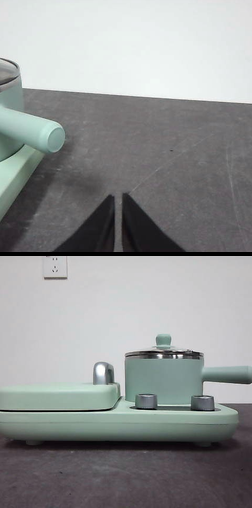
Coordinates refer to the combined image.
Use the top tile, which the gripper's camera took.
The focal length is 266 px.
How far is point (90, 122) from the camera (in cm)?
55.9
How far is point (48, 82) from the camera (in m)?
0.733
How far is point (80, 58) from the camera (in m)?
0.698
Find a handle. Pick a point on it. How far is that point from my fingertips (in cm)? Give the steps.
Where the fingertips would meet: pixel (119, 203), depth ≈ 12.3 cm
Handle: pixel (27, 128), depth ≈ 25.2 cm
Ahead = object depth − fingertip depth = 25.2 − 12.3 = 12.9 cm
Right of the fingertips ≈ -8.5 cm
Down from the fingertips ≈ -4.0 cm
Distance = √(ahead² + right² + down²) = √(12.9² + (-8.5)² + (-4.0)²) = 16.0 cm
